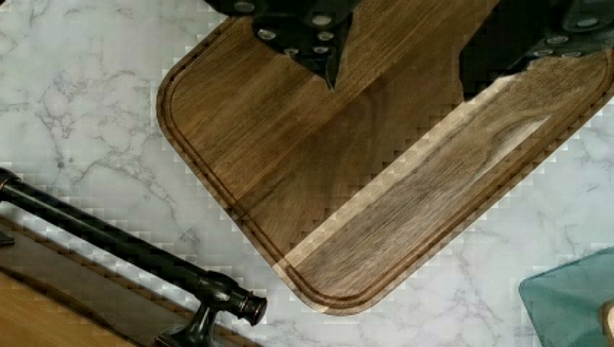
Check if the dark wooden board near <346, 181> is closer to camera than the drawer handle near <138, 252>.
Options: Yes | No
No
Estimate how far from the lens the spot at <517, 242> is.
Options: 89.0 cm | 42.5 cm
42.5 cm
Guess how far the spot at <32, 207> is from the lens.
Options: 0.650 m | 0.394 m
0.394 m
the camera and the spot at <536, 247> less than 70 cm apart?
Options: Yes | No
Yes
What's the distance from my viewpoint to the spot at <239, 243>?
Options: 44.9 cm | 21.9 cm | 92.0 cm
44.9 cm
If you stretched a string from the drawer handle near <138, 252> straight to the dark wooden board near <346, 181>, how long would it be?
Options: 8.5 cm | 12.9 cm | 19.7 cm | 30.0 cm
19.7 cm
